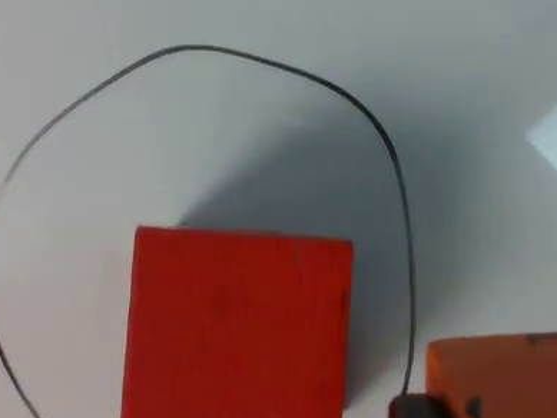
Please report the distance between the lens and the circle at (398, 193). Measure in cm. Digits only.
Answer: 25.2
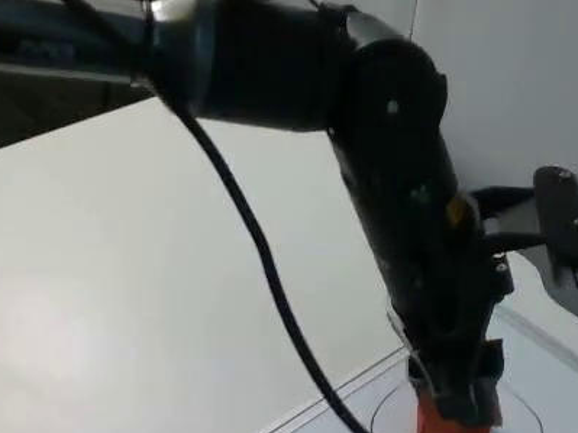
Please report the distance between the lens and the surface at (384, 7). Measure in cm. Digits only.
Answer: 98.1
